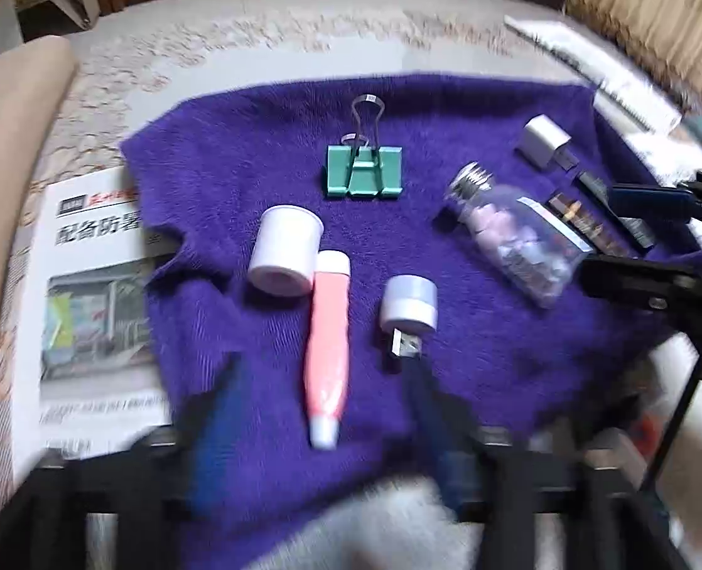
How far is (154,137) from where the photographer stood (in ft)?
0.587

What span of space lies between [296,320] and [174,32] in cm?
35.7

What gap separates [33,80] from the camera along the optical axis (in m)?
0.204

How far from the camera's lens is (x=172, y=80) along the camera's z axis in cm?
26.6

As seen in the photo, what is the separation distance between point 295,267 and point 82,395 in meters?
0.117

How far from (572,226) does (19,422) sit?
32.9 centimetres

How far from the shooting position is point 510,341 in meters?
0.178

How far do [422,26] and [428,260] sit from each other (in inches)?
13.20

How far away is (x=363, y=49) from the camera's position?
0.318m

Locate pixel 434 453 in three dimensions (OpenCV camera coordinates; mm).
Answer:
(20, 39, 83)

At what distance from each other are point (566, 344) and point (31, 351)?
10.95 inches

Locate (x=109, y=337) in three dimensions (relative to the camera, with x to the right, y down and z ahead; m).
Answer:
(-0.114, 0.026, 0.157)

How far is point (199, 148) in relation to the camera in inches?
7.21

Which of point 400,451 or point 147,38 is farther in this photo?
point 147,38

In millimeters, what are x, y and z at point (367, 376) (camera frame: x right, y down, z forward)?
(7, 39, 162)

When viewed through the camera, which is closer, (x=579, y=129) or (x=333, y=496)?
(x=333, y=496)

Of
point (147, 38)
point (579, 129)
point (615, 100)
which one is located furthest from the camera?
point (615, 100)

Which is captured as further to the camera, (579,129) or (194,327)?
(579,129)

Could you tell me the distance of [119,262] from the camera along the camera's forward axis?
0.583 ft

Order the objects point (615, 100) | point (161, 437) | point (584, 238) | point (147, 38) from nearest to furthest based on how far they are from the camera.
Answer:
point (161, 437) → point (584, 238) → point (147, 38) → point (615, 100)

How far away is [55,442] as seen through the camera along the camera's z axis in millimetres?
127

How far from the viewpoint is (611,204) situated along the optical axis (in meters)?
0.173

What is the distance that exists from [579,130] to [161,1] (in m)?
1.907
